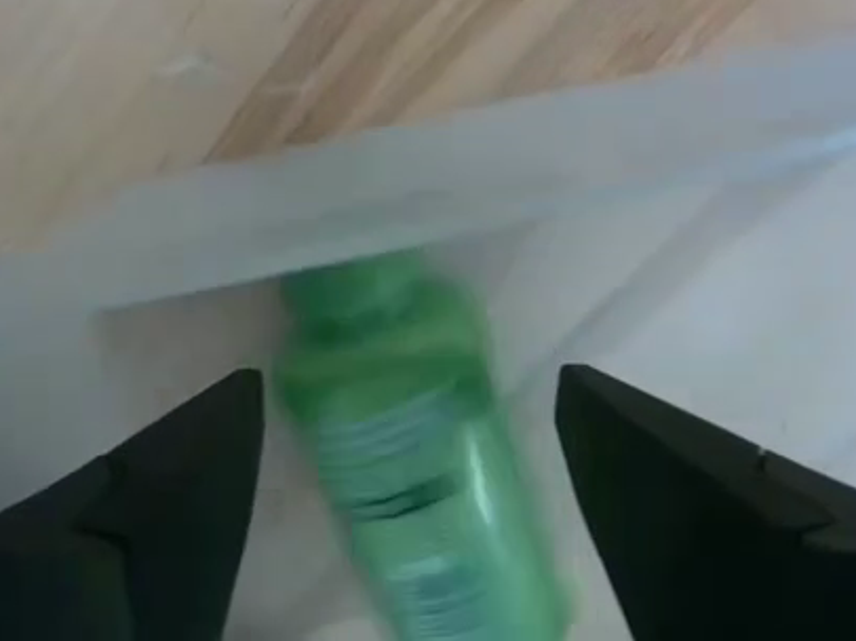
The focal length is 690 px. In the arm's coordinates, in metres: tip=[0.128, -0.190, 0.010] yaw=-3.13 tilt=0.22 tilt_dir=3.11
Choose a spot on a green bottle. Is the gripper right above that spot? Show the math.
Green bottle: at (403, 435)
Going straight down, the gripper lands at: (418, 385)
Offset right in the image ≈ -0.002 m
Offset up in the image ≈ -0.008 m
Image right, in the arm's axes = (cos(yaw), sin(yaw)) = (cos(-3.13), sin(-3.13)) = (-1.000, -0.012)
Image up, in the arm's axes = (-sin(yaw), cos(yaw)) = (0.012, -1.000)
Move = offset right × image right + offset up × image up = -0.002 × (-1.000, -0.012) + (-0.008) × (0.012, -1.000) = (0.002, 0.008) m
New position = tip + move = (0.128, -0.190) + (0.002, 0.008) = (0.130, -0.182) m
Distance to move = √(0.002² + 0.008²) = 0.008 m
Lined up (within 0.02 m)? 0.008 < 0.02, so yes
